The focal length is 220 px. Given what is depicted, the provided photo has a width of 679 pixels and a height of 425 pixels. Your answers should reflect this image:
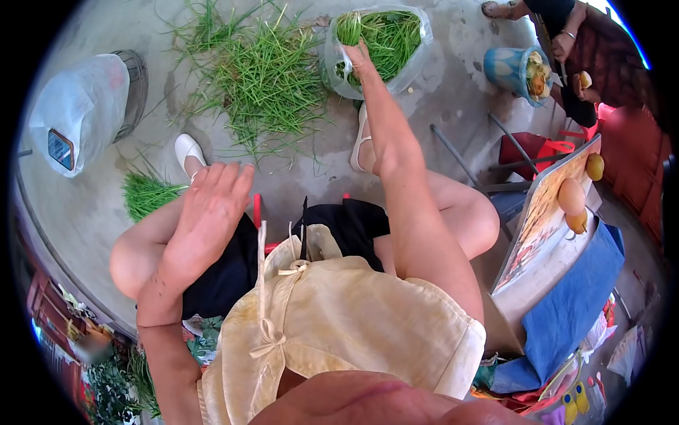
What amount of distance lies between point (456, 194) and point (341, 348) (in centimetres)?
34.6

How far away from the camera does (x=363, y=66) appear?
1.263ft

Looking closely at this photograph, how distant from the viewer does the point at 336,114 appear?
621 mm

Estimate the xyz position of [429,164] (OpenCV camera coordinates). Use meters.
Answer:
(0.372, -0.197, 0.832)

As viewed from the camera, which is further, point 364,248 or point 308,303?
point 364,248

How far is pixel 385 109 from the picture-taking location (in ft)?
1.195

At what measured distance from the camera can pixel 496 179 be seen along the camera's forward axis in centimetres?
96.4

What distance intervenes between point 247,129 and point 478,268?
0.834m

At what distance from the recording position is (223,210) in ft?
0.718

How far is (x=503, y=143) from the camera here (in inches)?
29.34

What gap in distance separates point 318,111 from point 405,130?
0.347 metres

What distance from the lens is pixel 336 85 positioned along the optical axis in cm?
45.7

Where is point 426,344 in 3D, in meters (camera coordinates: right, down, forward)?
(0.072, 0.111, 0.148)

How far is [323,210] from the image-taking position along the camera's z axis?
0.577 m

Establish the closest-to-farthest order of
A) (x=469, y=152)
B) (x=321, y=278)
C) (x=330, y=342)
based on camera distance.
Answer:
(x=330, y=342)
(x=321, y=278)
(x=469, y=152)

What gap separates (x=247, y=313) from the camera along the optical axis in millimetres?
250

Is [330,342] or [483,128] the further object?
[483,128]

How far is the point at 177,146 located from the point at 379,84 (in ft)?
1.951

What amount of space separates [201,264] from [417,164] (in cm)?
33.6

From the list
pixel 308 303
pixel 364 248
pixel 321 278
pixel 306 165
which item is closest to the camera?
pixel 308 303

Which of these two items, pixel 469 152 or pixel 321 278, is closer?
pixel 321 278

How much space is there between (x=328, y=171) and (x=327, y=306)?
563mm

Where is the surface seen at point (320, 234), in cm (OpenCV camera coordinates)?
(-4.1, 4.7, 47.1)
